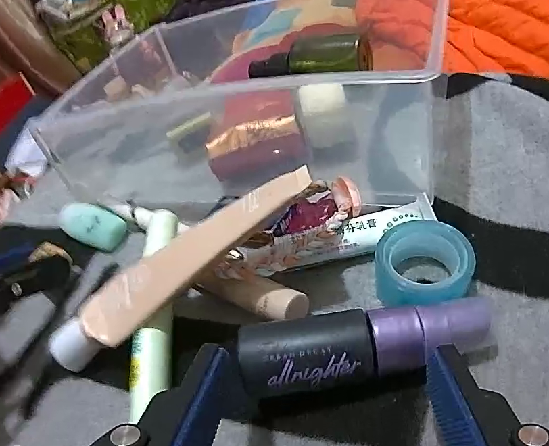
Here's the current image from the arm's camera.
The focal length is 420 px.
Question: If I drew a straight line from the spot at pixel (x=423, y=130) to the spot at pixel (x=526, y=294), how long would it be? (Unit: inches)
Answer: about 3.1in

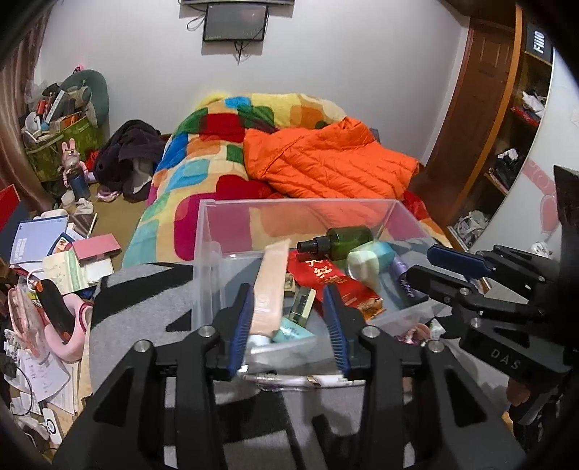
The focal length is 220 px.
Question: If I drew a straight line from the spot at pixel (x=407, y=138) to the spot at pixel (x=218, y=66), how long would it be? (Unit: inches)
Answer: about 73.4in

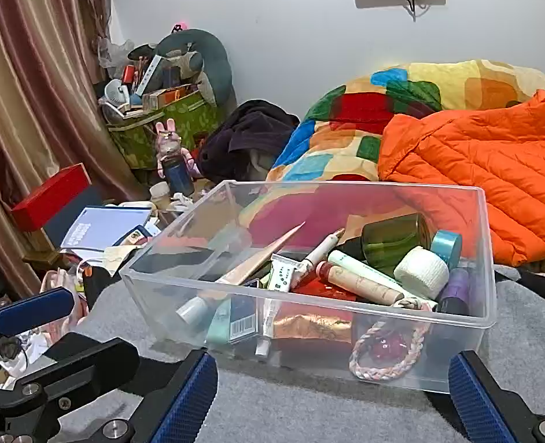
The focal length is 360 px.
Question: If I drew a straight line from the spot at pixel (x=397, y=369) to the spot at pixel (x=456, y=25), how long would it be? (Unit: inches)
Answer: about 65.7in

